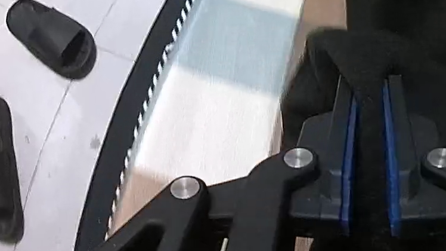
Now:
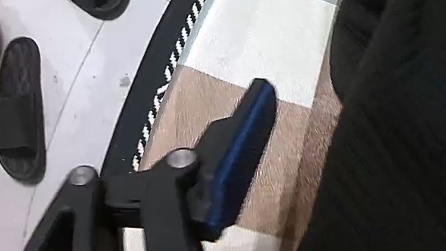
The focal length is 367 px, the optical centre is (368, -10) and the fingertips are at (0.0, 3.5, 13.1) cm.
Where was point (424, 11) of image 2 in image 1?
[362, 113]
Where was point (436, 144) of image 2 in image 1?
[375, 238]
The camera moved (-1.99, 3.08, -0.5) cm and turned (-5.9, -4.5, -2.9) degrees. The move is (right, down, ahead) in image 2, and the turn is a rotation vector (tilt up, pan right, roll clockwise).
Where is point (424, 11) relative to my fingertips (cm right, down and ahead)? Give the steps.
Match in image 1: (362, 113)
Lens distortion: small
Without the rotation = (362, 113) rotated by (5.9, 4.5, 2.9) degrees = (386, 73)
Parallax in y = 73 - 11 = 62 px
Pixels from centre = 73 - (-10) = 83 px
Depth = (focal length · move down - pixels from centre · move ahead) / parallax = (367 · 3.08 - 83 · (-0.5)) / 62 = (1130.36 - (-41.5)) / 62 = 1171.86 / 62 = 18.9 cm
Right of the camera = (x - centre x) · depth / focal length = (424 - 368) · 18.9 / 367 = 2.9 cm
Down from the camera = (y - centre y) · depth / focal length = (11 - (-10)) · 18.9 / 367 = 1.1 cm
Offset = (right, down, depth) - fingertips = (2.9, 1.1, 18.9) - (0.0, 3.5, 13.1) = (2.9, -2.4, 5.8) cm
If I closed now, would that point be between the fingertips? no
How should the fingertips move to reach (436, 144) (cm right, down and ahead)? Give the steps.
Match in image 1: (375, 238)
Lens distortion: too large to triangulate
Depth ≈ 13.7 cm
Right of the camera ≈ 2.7 cm
Down from the camera ≈ 6.2 cm
Offset = (right, down, depth) - fingertips = (2.7, 6.2, 13.7) - (0.0, 3.5, 13.1) = (2.7, 2.7, 0.6) cm
If I closed now, would that point be between the fingertips? no
